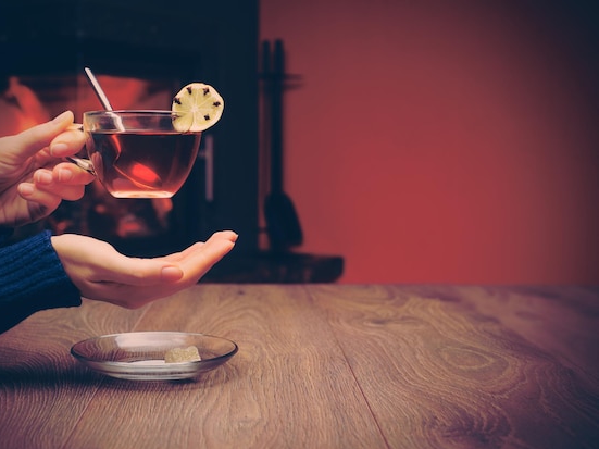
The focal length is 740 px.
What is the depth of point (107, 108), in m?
0.844
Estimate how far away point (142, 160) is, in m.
0.781
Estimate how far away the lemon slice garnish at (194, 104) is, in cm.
81.1
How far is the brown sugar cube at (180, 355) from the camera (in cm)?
71.0
